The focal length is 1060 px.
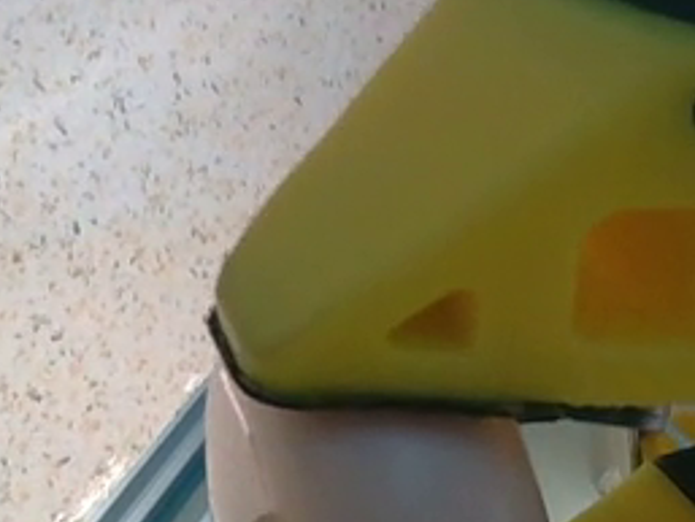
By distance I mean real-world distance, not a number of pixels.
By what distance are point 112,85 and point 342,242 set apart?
0.862 ft

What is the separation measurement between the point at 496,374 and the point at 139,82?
0.916 feet

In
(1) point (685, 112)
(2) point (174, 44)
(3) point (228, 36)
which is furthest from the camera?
(3) point (228, 36)

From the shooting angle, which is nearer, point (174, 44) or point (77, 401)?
point (77, 401)

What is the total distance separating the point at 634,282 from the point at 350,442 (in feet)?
0.07

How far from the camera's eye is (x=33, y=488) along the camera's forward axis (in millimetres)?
307

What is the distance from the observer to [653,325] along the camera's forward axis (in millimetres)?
71

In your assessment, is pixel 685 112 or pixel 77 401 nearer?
pixel 685 112

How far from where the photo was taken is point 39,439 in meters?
0.31

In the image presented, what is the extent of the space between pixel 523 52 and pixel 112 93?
0.868 ft

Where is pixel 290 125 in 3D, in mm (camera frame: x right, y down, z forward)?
(-21, -53, 412)

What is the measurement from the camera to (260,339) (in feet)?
0.24

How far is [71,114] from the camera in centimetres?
30.8

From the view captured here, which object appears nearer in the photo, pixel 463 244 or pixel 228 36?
pixel 463 244

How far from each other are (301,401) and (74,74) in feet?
0.83

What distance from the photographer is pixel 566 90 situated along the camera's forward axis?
67 mm

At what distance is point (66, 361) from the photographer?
0.31 m

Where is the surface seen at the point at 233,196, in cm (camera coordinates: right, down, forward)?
(-4.0, -2.3, 38.1)

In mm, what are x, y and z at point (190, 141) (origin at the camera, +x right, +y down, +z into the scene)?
(-52, -40, 358)

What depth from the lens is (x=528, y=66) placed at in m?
0.07

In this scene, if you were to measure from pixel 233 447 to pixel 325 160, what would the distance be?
0.075 feet

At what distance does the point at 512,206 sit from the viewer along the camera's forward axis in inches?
2.59

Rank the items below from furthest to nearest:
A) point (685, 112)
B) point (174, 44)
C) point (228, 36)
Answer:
point (228, 36) > point (174, 44) > point (685, 112)
